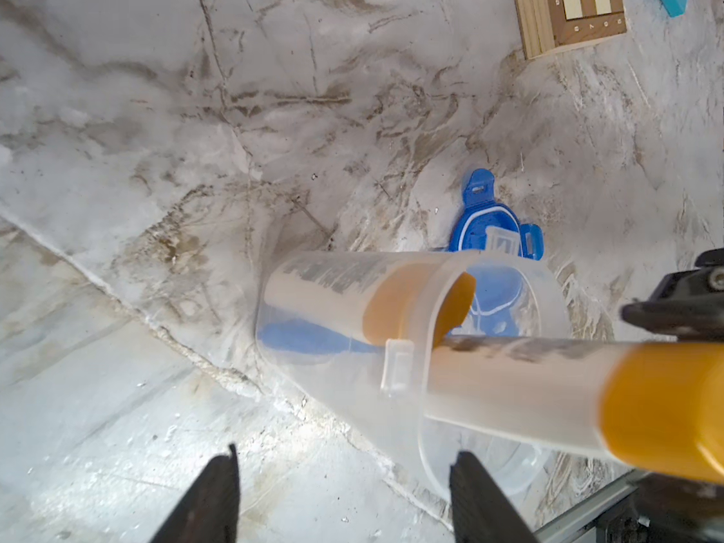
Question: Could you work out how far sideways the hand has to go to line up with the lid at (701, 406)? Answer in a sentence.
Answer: It comes to 0.076 m right.

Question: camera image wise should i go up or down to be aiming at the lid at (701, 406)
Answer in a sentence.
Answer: Move up in the image.

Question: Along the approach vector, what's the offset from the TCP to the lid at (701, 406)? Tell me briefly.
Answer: Roughly 0.005 m.

